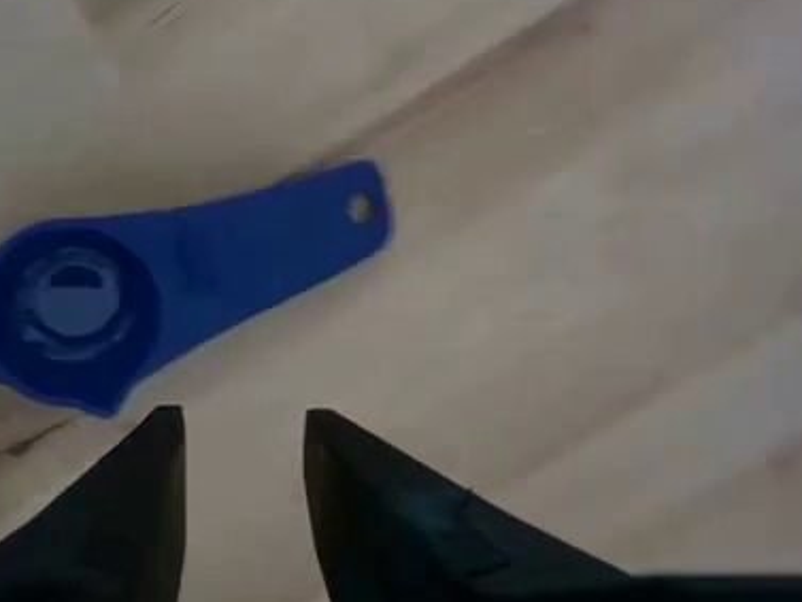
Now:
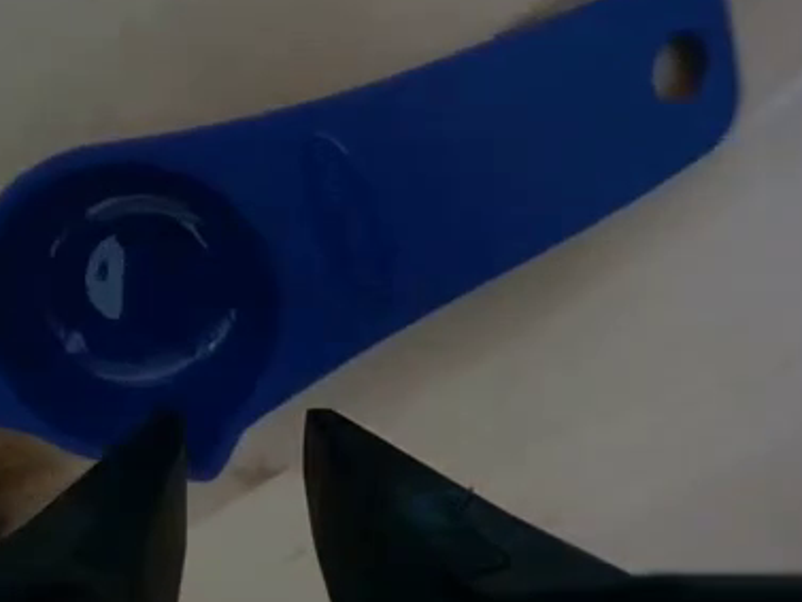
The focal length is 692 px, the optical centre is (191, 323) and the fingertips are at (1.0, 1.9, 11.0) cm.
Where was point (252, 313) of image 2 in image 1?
[143, 318]
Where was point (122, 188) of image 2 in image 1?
[79, 246]
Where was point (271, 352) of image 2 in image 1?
[153, 341]
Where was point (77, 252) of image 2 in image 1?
[42, 278]
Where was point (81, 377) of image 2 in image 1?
[39, 355]
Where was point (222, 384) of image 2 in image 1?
[123, 360]
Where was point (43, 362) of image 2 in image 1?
[19, 345]
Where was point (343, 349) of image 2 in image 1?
[194, 340]
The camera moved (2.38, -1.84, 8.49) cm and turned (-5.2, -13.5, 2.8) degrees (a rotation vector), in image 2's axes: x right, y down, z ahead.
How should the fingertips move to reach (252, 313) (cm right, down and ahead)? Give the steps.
Same point in image 1: (143, 318)
Lens distortion: small
Corrected for the turn = (143, 318) rotated by (5.2, 13.5, -2.8) degrees = (306, 253)
Parallax in y = 253 - 313 = -60 px
Pixels from centre = 253 - 323 = -70 px
Depth = (focal length · move down - pixels from centre · move ahead) / parallax = (692 · (-1.84) - (-70) · 8.49) / (-60) = (-1273.28 - (-594.3)) / (-60) = -678.98 / (-60) = 11.3 cm
Right of the camera = (x - centre x) · depth / focal length = (252 - 191) · 11.3 / 692 = 1.0 cm
Down from the camera = (y - centre y) · depth / focal length = (313 - 323) · 11.3 / 692 = -0.2 cm
Offset = (right, down, depth) - fingertips = (1.0, -0.2, 11.3) - (1.0, 1.9, 11.0) = (0.0, -2.1, 0.3) cm
Between the fingers? no
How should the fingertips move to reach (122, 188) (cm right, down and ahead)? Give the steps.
Same point in image 1: (79, 246)
Lens distortion: small
Corrected for the turn = (79, 246) rotated by (5.2, 13.5, -2.8) degrees = (238, 184)
Parallax in x = 238 - 122 = 116 px
Pixels from centre = 238 - 191 = 47 px
Depth = (focal length · move right - pixels from centre · move ahead) / parallax = (692 · 2.38 - 47 · 8.49) / 116 = (1646.96 - 399.03) / 116 = 1247.93 / 116 = 10.8 cm
Right of the camera = (x - centre x) · depth / focal length = (122 - 191) · 10.8 / 692 = -1.1 cm
Down from the camera = (y - centre y) · depth / focal length = (188 - 323) · 10.8 / 692 = -2.1 cm
Offset = (right, down, depth) - fingertips = (-1.1, -2.1, 10.8) - (1.0, 1.9, 11.0) = (-2.1, -4.0, -0.2) cm
Between the fingers? no
